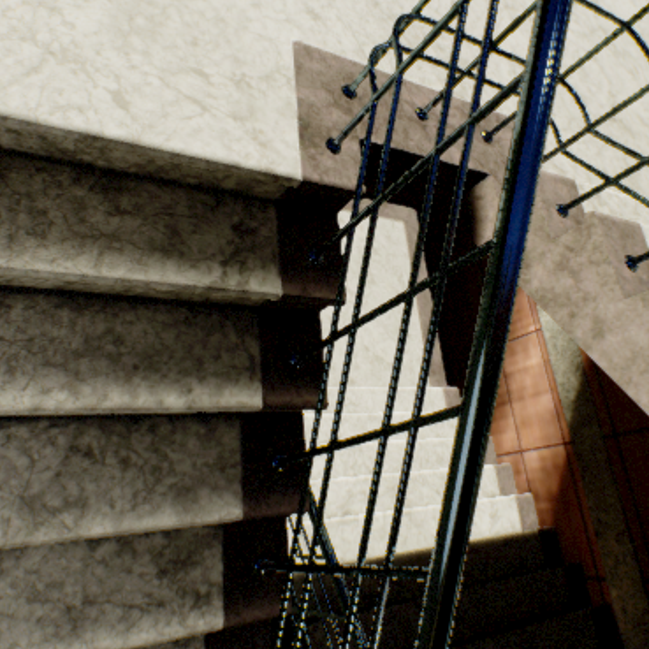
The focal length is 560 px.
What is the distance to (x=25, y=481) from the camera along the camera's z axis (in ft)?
5.09

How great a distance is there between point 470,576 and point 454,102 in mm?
3611

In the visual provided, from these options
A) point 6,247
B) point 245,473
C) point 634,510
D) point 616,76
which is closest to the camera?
point 6,247

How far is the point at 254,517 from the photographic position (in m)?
1.81

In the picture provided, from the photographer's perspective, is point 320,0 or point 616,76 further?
point 616,76

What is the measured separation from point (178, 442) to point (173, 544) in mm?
328

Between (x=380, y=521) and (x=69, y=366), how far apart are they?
11.0 ft

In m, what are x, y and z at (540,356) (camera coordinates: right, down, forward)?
(1.99, 0.26, 5.13)

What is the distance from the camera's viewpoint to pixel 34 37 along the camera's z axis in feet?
4.38

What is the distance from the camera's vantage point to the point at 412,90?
1986mm

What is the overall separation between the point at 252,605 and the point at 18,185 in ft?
4.65

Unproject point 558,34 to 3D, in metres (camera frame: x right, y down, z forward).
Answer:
(0.43, -0.53, 0.95)

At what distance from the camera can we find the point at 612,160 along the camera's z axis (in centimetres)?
256

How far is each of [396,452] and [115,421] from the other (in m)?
3.67

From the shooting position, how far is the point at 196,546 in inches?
73.7

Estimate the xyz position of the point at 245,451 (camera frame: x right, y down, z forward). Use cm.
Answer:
(-24, 38, 185)

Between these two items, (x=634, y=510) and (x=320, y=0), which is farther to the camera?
(x=634, y=510)

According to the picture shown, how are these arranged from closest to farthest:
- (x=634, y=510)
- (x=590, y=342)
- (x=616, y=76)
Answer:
(x=590, y=342) → (x=616, y=76) → (x=634, y=510)

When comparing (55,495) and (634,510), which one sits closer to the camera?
(55,495)

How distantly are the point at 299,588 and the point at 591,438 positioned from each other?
2569 millimetres

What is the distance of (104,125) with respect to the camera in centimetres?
136

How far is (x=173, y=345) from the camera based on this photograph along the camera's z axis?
1650 millimetres

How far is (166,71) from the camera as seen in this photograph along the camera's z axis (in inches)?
58.6
